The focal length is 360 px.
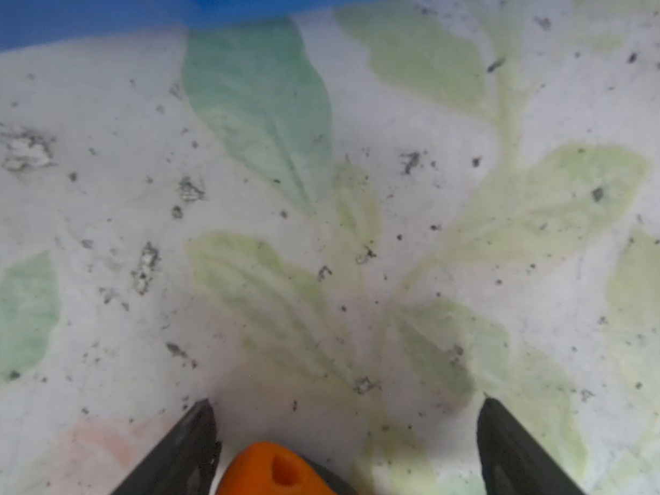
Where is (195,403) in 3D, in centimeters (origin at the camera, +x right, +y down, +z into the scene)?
(-3.4, 3.7, 10.0)

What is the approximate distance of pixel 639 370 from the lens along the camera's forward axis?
10.5 centimetres

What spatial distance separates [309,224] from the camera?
0.094 meters

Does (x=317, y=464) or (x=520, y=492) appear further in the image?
(x=317, y=464)

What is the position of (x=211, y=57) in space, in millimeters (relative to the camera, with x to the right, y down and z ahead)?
(-28, -43, 86)

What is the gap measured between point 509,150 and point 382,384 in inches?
2.71

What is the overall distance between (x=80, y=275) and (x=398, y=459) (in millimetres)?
97

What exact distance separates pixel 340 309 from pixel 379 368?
0.019 metres

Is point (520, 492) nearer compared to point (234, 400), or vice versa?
point (520, 492)

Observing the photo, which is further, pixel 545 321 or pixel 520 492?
pixel 545 321

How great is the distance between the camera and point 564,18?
85 mm

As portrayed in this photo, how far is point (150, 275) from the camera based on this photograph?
0.096 metres

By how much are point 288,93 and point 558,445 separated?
0.122 m

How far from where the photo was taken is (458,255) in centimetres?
9.7

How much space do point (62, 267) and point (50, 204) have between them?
0.049 feet

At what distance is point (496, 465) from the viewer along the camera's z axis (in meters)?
0.086

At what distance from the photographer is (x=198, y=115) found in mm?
89

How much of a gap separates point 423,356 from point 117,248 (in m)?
0.084

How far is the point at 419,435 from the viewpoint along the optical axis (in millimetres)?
107

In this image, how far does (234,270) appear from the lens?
0.096m

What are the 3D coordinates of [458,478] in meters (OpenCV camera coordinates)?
(0.038, 0.063, 0.110)
